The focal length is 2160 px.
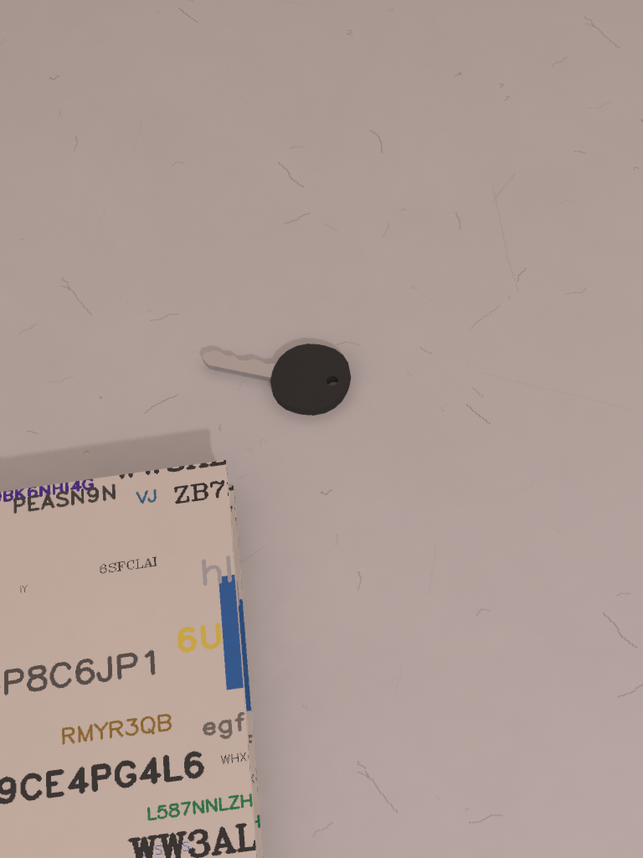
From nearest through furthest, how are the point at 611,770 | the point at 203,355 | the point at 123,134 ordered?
the point at 611,770
the point at 203,355
the point at 123,134

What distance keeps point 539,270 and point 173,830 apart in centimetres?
24.2

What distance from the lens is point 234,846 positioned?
2.092 feet

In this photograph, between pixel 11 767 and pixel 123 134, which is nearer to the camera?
pixel 11 767

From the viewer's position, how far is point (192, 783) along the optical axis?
2.133ft

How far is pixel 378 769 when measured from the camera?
66.4cm

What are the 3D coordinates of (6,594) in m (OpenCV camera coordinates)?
(-0.101, 0.053, 0.694)

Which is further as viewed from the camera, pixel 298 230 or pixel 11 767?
pixel 298 230

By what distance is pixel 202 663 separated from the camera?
0.67 meters

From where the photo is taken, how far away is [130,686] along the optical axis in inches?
26.40

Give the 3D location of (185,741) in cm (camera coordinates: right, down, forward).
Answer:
(-4.1, 9.5, 65.8)

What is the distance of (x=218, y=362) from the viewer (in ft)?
2.46

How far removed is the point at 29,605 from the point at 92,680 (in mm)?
36

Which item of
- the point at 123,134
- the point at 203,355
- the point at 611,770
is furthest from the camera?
the point at 123,134

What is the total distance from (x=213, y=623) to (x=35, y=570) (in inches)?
2.49

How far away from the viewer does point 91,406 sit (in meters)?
0.75

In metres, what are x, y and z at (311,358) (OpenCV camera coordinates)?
(-0.004, -0.024, 0.746)

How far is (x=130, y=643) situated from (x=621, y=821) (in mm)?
161

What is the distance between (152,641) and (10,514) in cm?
7.0

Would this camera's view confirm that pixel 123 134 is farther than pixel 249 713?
Yes

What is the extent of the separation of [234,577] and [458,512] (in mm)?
79

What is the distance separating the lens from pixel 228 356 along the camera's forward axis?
0.75 metres

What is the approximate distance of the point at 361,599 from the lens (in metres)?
0.70
